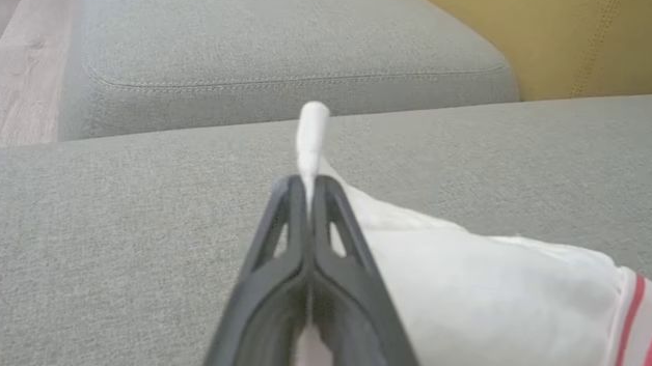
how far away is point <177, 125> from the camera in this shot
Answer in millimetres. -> 501mm.
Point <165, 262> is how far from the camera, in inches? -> 9.5in.
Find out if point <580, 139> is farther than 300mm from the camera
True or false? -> True.
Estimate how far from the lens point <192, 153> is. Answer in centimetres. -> 33.0cm.
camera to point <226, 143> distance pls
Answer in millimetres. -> 346mm.
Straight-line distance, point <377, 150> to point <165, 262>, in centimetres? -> 16.6cm.
